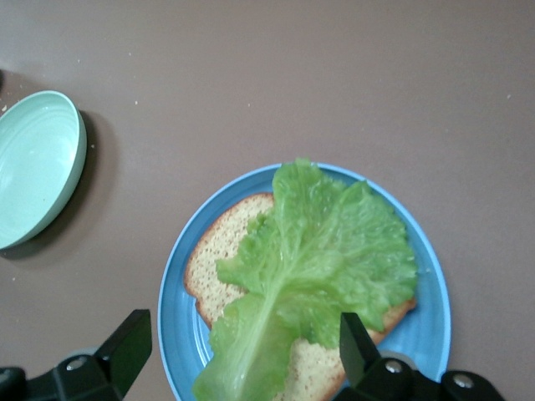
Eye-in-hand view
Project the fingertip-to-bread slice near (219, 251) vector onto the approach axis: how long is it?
3.1 inches
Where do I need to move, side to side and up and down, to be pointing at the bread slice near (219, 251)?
left 1.0 inches / up 0.5 inches
